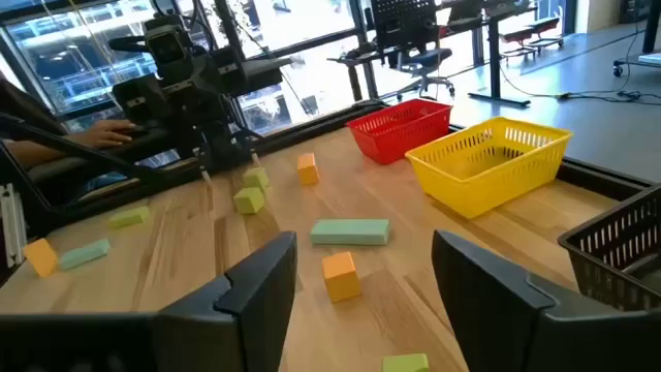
how far is the orange block @ (x=39, y=253) from the black bin @ (x=611, y=244) in real life
[millimeters]
679
Need the orange block @ (x=39, y=253)'s length. [millimeters]
49
Find which of the black bin and the orange block @ (x=39, y=253) lies farther from the camera.
orange block
